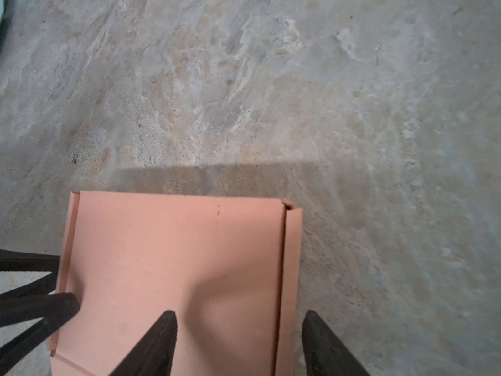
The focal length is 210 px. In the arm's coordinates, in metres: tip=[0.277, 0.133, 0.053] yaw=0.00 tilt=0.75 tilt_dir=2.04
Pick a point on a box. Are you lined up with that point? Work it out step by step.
Box: pixel (203, 257)
Spot straight below the gripper: (232, 323)
Error right in the picture ≈ -0.014 m
Error up in the picture ≈ 0.026 m
Picture right, in the arm's axes = (cos(yaw), sin(yaw)) = (cos(0.00), sin(0.00)) = (1.000, 0.000)
Picture up, in the arm's axes = (-sin(yaw), cos(yaw)) = (0.000, 1.000)
Move = error right × picture right + error up × picture up = -0.014 × (1.000, 0.000) + 0.026 × (0.000, 1.000) = (-0.014, 0.026) m
New position = tip + move = (0.277, 0.133) + (-0.014, 0.026) = (0.263, 0.159) m
Length of the move = √((-0.014)² + 0.026²) = 0.030 m
Lined up (within 0.02 m)? 0.030 ≥ 0.02, so no
